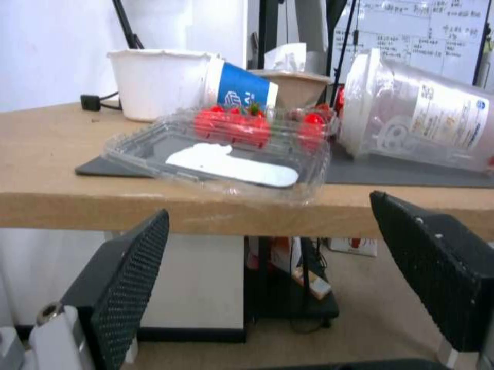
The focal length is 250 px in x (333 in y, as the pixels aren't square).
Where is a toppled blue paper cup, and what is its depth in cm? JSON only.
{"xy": [232, 85], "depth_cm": 39.7}
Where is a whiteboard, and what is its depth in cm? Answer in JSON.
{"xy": [431, 35], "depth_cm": 240.9}
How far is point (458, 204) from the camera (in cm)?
17.9
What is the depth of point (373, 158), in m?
0.272
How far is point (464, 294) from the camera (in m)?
0.070
